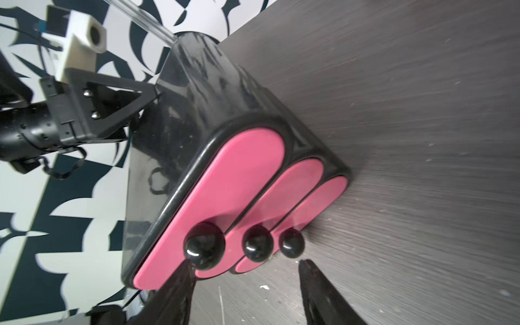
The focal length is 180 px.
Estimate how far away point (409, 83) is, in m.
0.197
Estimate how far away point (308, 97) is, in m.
0.291
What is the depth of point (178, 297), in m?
0.069
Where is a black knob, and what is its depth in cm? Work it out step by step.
Location: (204, 241)
Edges: (189, 231), (219, 260)
Span in pixels = sqrt((219 - 189)^2 + (260 - 231)^2) = 42 px
True span: about 2.9 cm
Distance from the camera = focal length * true span / span in pixels = 180 * 2.9 / 42 = 12.4 cm
